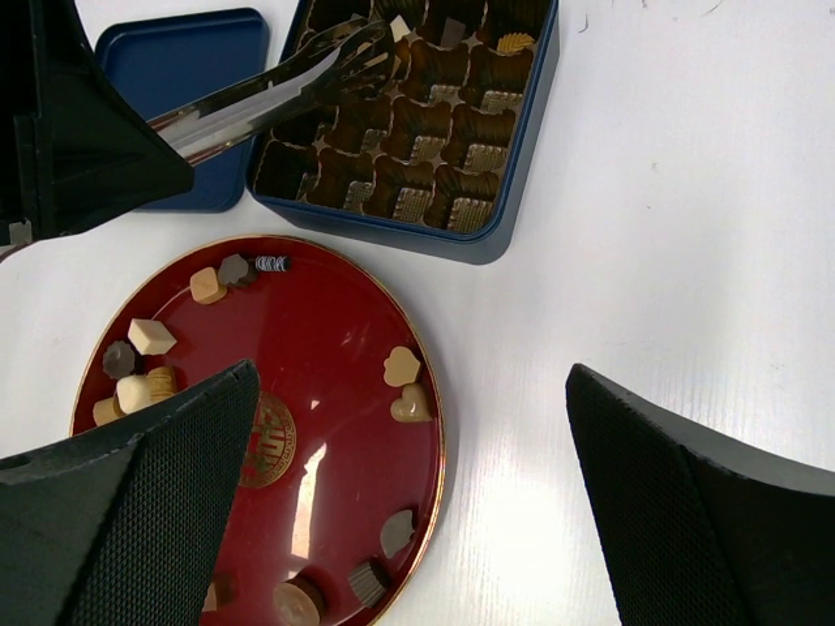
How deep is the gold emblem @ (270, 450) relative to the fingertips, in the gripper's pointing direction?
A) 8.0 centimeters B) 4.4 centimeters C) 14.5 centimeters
A
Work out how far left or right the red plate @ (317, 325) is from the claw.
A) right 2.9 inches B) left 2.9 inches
B
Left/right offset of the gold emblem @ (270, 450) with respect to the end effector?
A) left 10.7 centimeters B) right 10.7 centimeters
A
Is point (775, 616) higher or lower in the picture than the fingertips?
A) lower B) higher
A
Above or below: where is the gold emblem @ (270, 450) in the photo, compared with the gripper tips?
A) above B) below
B
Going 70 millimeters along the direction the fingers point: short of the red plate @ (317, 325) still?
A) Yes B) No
A
